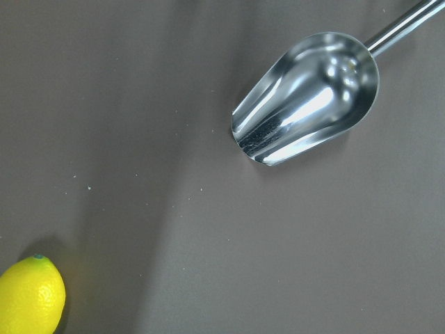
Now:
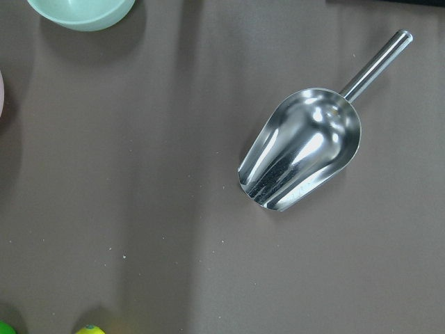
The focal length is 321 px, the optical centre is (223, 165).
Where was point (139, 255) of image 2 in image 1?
[106, 189]
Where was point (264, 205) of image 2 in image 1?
[253, 157]
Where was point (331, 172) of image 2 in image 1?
[333, 133]
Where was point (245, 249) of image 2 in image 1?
[223, 202]
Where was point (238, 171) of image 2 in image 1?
[232, 116]
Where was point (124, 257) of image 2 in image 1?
[88, 188]
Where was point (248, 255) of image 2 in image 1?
[226, 208]
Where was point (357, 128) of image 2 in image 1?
[374, 88]
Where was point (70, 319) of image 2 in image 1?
[19, 245]
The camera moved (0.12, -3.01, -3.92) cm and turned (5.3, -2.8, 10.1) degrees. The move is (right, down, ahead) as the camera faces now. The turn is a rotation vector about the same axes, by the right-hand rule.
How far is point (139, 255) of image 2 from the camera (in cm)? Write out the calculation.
In image 1: (106, 189)
Lens distortion: small
With the camera's turn undone = (106, 189) rotated by (-5.3, 2.8, -10.1) degrees = (130, 237)
Disparity in y = 237 - 255 = -18 px
Pixels from centre = 237 - 165 = 72 px
Depth = (focal length * move down - pixels from centre * move ahead) / disparity = (321 * (-3.01) - 72 * (-3.92)) / (-18) = (-966.21 - (-282.24)) / (-18) = -683.97 / (-18) = 38.0 cm
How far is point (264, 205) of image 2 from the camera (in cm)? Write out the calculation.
In image 1: (253, 157)
Lens distortion: small
With the camera's turn undone = (253, 157) rotated by (-5.3, 2.8, -10.1) degrees = (270, 180)
Disparity in y = 180 - 205 = -25 px
Pixels from centre = 180 - 165 = 15 px
Depth = (focal length * move down - pixels from centre * move ahead) / disparity = (321 * (-3.01) - 15 * (-3.92)) / (-25) = (-966.21 - (-58.8)) / (-25) = -907.41 / (-25) = 36.3 cm
